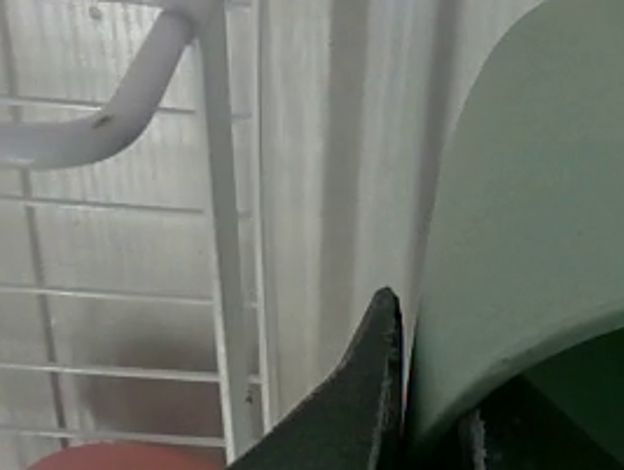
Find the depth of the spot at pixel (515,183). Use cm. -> Around 11.5 cm.
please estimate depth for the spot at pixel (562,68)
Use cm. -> Around 13.5 cm.
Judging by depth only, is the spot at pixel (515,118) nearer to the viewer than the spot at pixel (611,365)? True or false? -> True.
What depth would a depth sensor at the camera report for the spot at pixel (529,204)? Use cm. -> Around 10.9 cm.
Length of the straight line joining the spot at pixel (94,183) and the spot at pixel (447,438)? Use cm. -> Around 18.7 cm.
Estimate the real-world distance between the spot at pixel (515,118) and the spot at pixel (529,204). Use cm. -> Around 2.5 cm.
